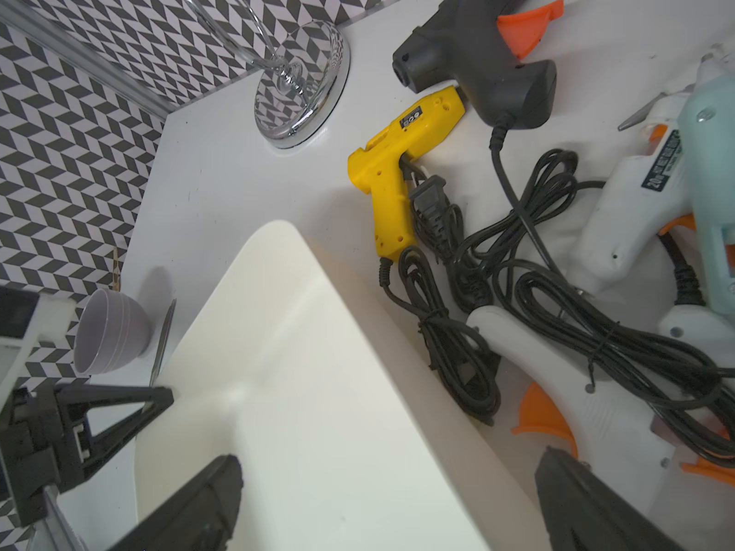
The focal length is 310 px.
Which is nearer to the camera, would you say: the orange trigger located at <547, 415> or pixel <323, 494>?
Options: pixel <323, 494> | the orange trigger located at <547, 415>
the orange trigger located at <547, 415>
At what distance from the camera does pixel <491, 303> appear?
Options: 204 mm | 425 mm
204 mm
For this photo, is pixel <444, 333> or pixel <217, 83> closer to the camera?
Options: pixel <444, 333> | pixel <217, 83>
pixel <444, 333>
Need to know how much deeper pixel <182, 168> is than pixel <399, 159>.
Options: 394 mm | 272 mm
272 mm
